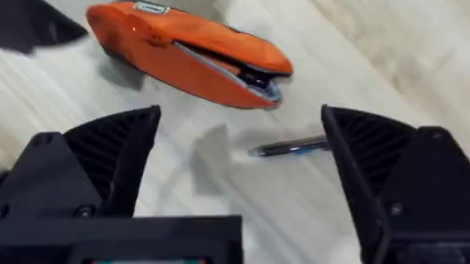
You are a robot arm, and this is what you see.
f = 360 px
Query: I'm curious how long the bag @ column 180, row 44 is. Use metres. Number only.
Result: 0.220
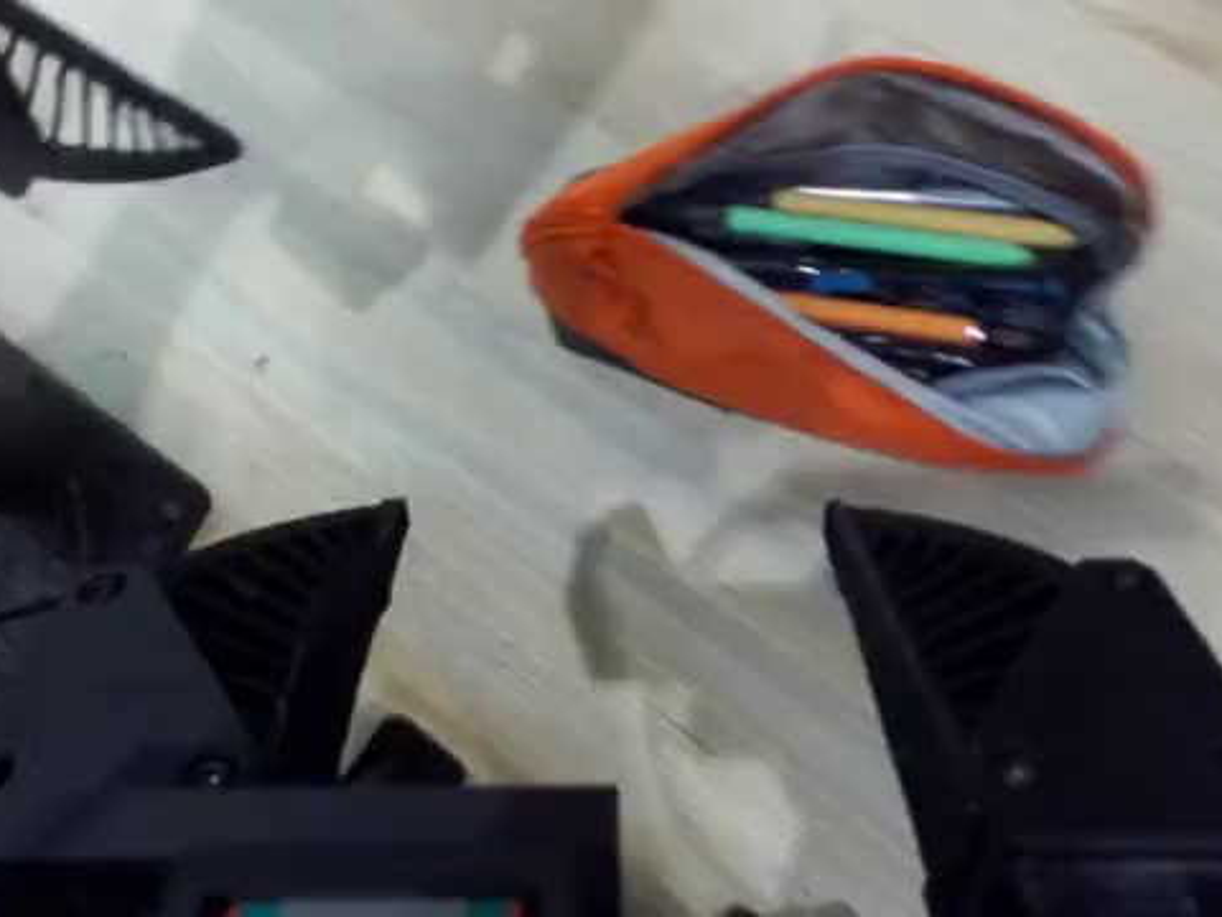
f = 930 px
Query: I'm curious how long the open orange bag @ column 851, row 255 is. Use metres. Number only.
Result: 0.204
